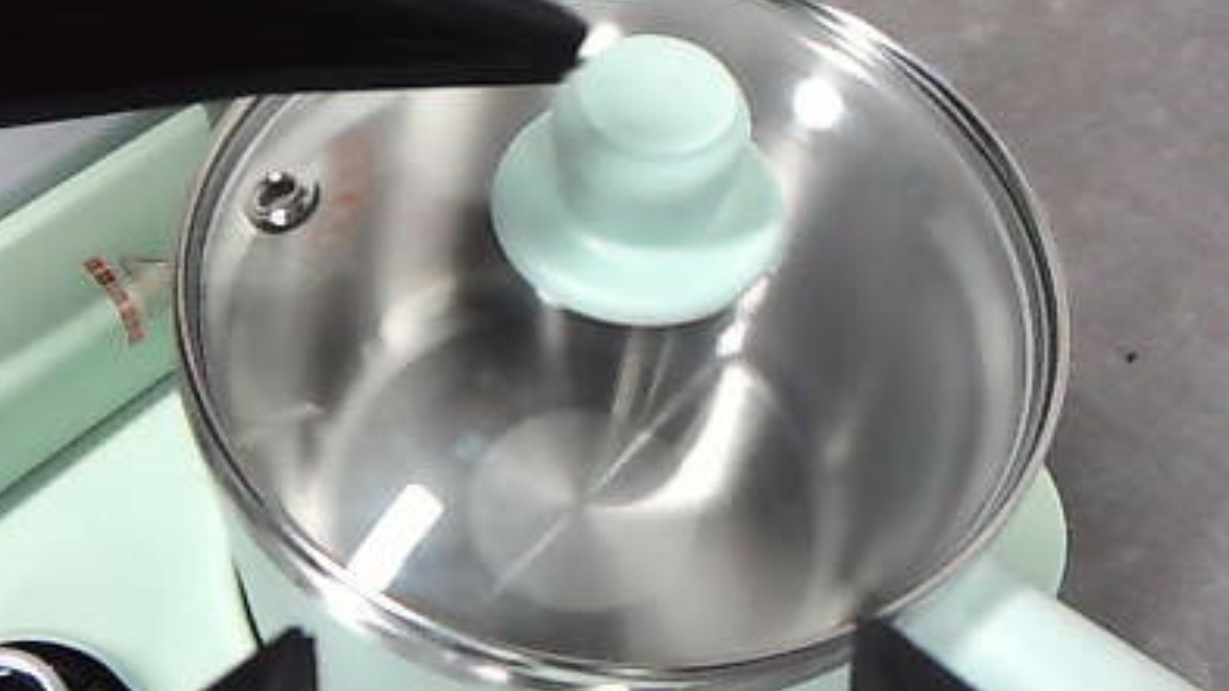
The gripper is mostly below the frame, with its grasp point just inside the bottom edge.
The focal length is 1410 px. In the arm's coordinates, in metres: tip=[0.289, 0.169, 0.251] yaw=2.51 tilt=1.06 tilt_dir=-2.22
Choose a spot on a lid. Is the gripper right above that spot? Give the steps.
Lid: pixel (623, 323)
Spot straight below the gripper: below the image
Gap right in the image ≈ 0.009 m
Gap up in the image ≈ 0.098 m
Image right, in the arm's axes = (cos(yaw), sin(yaw)) = (cos(2.51), sin(2.51)) = (-0.807, 0.590)
Image up, in the arm's axes = (-sin(yaw), cos(yaw)) = (-0.590, -0.807)
Move = gap right * image right + gap up * image up = 0.009 * (-0.807, 0.590) + 0.098 * (-0.590, -0.807) = (-0.065, -0.074) m
New position = tip + move = (0.289, 0.169) + (-0.065, -0.074) = (0.224, 0.095) m
Distance to move = sqrt((-0.065)^2 + (-0.074)^2) = 0.098 m
Lined up (within 0.02 m)? 0.098 >= 0.02, so no
